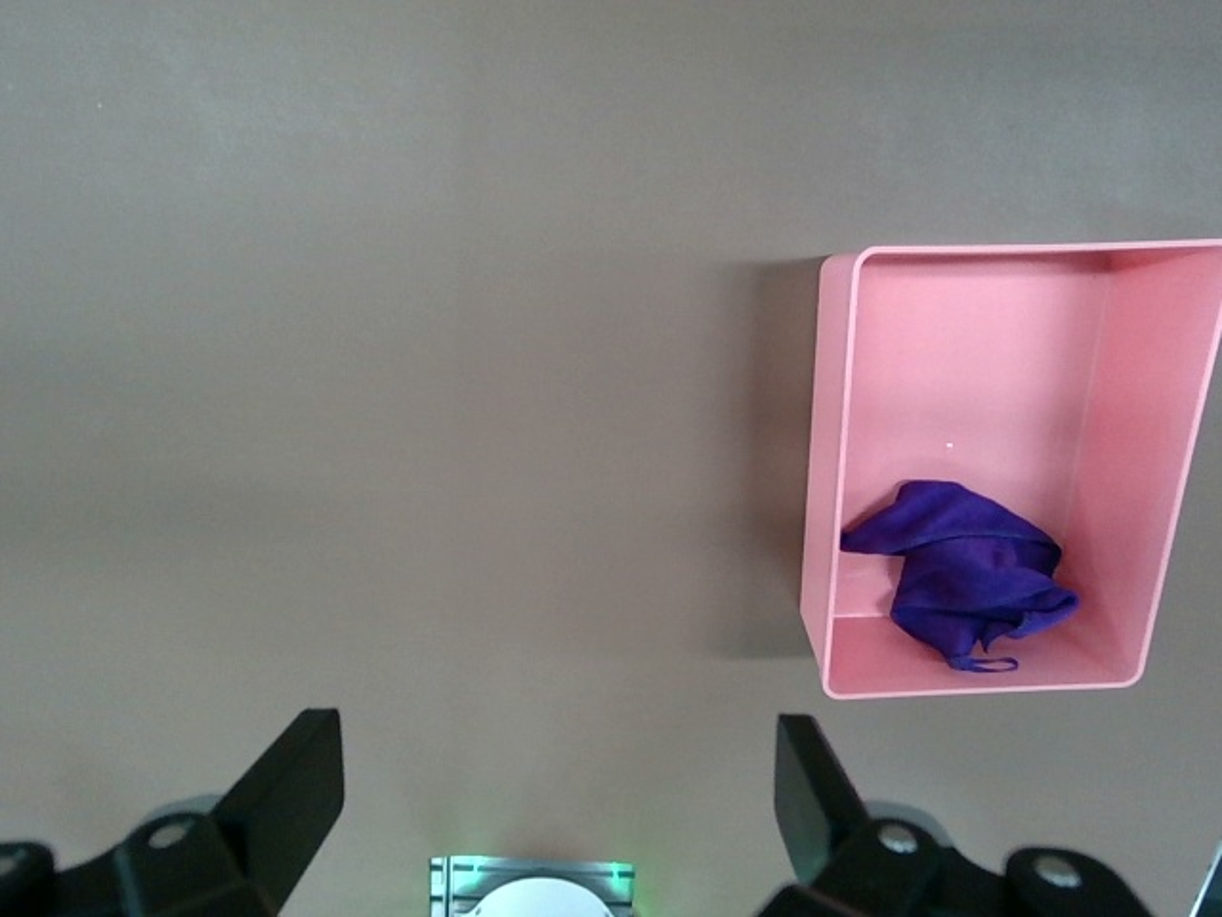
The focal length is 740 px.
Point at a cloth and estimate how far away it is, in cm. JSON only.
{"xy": [978, 583], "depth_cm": 57.5}
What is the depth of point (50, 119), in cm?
50.0
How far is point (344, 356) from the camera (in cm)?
55.4
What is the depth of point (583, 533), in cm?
60.7
